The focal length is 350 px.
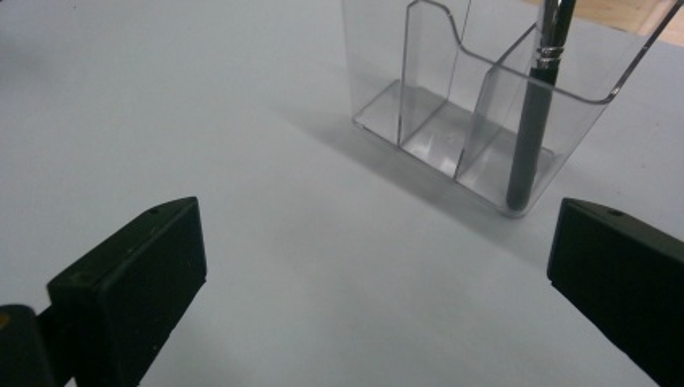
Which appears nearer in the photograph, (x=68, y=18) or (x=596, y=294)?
(x=596, y=294)

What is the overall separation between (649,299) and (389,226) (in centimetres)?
13.5

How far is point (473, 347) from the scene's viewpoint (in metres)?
0.162

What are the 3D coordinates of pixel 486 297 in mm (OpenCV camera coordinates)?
(72, 52, 174)

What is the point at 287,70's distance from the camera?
0.928 ft

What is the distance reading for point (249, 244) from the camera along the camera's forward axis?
0.661 feet

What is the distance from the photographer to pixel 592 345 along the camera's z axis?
0.520 ft

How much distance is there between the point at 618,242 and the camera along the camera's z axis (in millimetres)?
74

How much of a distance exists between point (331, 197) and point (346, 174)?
1.8 cm

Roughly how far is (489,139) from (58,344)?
167 millimetres

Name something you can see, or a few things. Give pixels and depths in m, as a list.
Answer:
- brush (538, 121): 0.140 m

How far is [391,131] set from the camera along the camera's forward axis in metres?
0.218

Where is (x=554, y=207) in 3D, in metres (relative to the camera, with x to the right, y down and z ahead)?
(0.120, 0.008, 0.197)

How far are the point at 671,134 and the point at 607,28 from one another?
0.376ft

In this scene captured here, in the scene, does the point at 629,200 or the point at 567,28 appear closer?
the point at 567,28

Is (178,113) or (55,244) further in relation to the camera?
(178,113)

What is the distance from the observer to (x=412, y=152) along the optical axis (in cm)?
21.8

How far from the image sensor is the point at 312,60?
0.941 ft
